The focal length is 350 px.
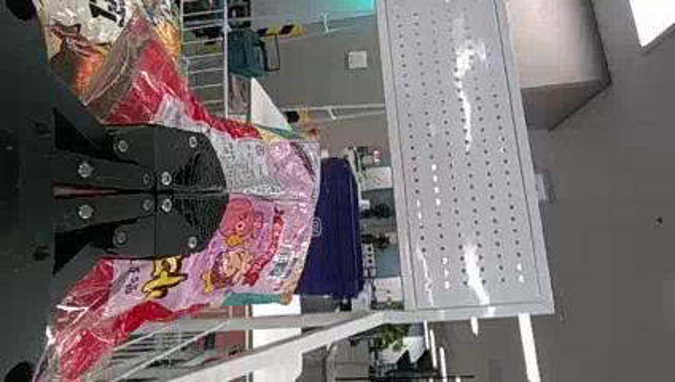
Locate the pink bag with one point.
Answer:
(274,180)

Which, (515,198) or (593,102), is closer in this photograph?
(515,198)

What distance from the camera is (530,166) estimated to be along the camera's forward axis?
1.551 feet

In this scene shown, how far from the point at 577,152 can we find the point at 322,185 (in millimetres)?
2153

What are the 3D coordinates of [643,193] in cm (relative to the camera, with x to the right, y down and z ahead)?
(168.6, 2.2, 191.7)

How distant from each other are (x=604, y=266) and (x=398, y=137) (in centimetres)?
254.6

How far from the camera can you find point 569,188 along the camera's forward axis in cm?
265.9

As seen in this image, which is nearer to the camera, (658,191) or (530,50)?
(658,191)

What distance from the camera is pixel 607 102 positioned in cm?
215.3

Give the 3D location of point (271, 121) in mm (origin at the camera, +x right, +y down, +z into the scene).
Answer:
(-309, -294, 1498)

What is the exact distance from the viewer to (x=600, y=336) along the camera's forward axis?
239.4 cm

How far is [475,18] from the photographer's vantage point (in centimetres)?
51.4

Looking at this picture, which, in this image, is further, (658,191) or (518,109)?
(658,191)

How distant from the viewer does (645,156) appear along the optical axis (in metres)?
1.889

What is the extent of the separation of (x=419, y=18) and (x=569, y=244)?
111.98 inches

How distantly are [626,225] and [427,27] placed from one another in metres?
2.264

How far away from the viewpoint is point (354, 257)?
1275mm

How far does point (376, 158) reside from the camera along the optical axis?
7450mm
